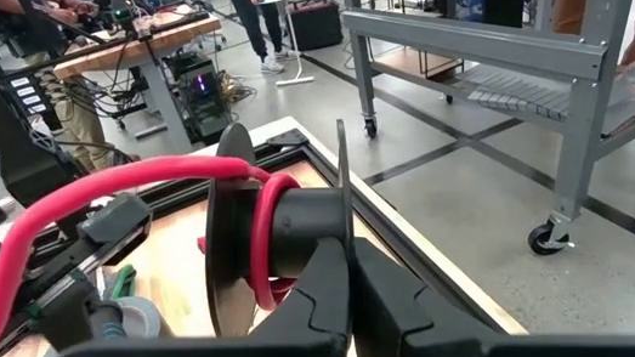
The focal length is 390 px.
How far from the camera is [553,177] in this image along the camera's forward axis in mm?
1691

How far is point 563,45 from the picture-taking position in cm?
104.9

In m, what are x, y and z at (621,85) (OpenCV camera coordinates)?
(0.959, -0.292, 1.267)

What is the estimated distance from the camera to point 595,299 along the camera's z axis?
1181 mm

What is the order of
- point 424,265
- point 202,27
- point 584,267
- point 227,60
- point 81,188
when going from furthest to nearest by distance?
point 227,60
point 202,27
point 584,267
point 424,265
point 81,188

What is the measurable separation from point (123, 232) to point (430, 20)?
1528mm

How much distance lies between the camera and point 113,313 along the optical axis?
0.324 meters

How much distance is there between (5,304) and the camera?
10.1 centimetres

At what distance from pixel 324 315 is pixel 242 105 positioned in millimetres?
3367

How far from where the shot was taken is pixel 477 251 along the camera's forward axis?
56.46 inches

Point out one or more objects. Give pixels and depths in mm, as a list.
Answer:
- dark spool (237, 241): 119 mm

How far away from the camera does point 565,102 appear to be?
1223mm

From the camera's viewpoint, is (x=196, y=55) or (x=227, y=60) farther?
(x=227, y=60)

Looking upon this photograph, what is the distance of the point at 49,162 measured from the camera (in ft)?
1.587

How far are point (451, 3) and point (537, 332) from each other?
1540 mm

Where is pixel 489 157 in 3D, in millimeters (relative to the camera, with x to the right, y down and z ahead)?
(833, -101, 1920)

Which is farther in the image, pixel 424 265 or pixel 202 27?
pixel 202 27

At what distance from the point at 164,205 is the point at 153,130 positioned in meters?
2.633
